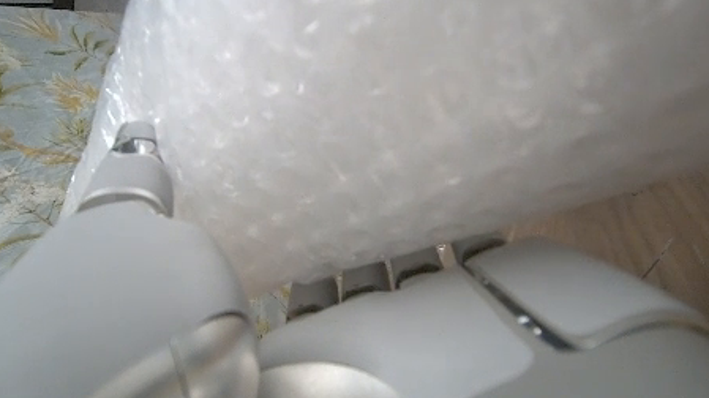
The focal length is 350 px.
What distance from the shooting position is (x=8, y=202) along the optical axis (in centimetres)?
40.8

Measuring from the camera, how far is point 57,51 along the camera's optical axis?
2.081 ft

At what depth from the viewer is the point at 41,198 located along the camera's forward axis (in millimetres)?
439

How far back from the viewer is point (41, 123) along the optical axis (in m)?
0.512

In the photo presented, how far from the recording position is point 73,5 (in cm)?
144.0

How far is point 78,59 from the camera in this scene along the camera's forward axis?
25.77 inches

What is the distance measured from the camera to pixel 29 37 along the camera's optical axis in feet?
2.009

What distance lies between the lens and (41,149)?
48.5 cm

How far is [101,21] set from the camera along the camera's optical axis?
782 millimetres

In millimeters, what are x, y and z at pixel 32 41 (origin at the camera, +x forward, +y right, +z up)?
(610, -619, 278)
